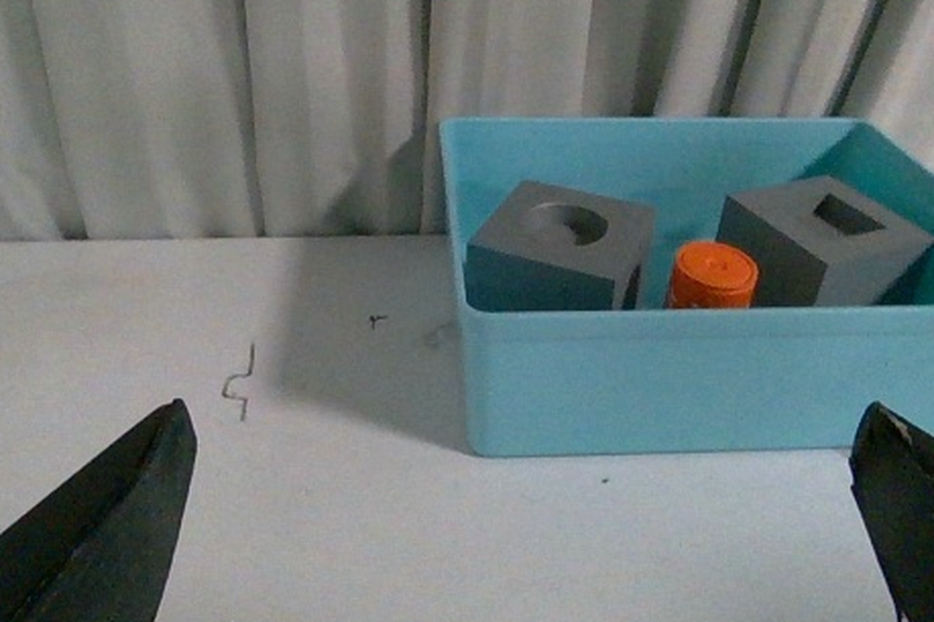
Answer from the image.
### The box at pixel column 648, row 381: left or right of the hand?
right

### Which way should I jog the tool to line it up with the orange cylinder, left or right?
right

### I need the approach-axis distance from the fingertips to the orange cylinder.
about 0.300 meters

